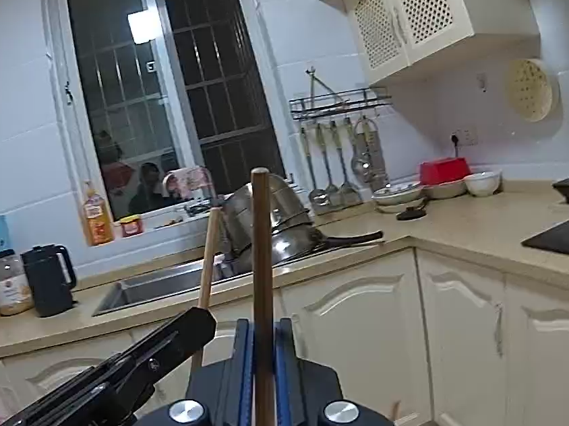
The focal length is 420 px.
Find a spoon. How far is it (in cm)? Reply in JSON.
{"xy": [330, 190], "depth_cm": 172.6}
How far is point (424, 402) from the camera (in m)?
1.294
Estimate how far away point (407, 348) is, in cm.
124.7
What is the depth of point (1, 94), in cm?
142.2
